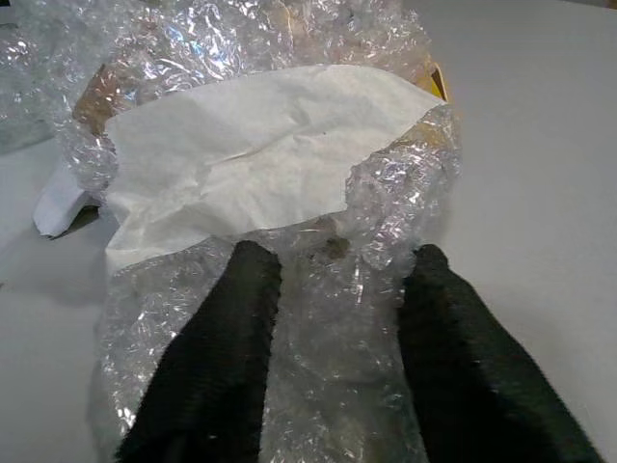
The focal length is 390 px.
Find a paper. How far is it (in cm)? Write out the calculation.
Location: (243, 154)
Edge pixels: (108, 191), (441, 103)
Size in pixels = sqrt((441 - 108)^2 + (191 - 103)^2) = 344 px
Physical size: about 10.3 cm
Distance = focal length * physical size / size in pixels = 390 * 10.3 / 344 = 11.7 cm
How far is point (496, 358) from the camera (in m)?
0.062
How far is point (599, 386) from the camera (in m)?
0.101
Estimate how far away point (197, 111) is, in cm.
11.0
